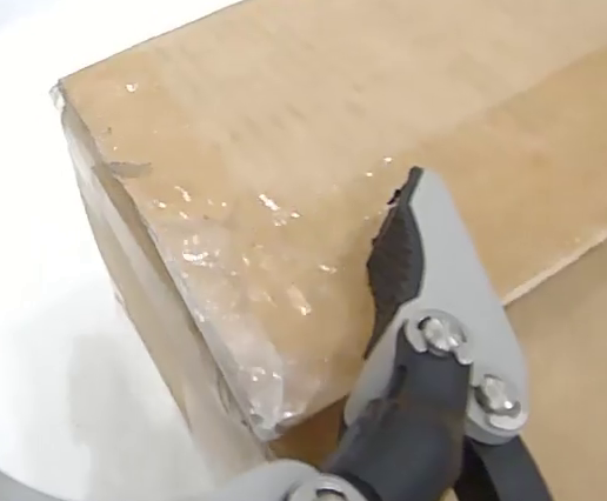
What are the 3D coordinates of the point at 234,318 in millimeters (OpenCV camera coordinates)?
(-14, 14, 121)

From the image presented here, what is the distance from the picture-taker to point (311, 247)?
0.131 m

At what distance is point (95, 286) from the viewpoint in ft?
0.964

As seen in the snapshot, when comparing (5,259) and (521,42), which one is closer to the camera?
(521,42)

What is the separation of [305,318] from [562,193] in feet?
0.221

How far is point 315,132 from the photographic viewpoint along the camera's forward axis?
147 millimetres

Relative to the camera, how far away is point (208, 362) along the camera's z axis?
12.4cm

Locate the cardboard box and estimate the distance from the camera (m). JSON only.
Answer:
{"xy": [500, 40], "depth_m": 0.171}

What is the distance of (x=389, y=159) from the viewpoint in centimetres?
14.6

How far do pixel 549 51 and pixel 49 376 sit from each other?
24.3 cm

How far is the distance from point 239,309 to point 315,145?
0.157ft

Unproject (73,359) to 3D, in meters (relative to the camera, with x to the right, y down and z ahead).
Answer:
(-0.111, 0.057, 0.275)

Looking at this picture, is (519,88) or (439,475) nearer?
(439,475)

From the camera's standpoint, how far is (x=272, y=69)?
155mm

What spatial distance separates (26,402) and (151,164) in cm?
18.5

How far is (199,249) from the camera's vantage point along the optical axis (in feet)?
0.413

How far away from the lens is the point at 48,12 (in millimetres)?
384

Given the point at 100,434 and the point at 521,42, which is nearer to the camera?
the point at 521,42
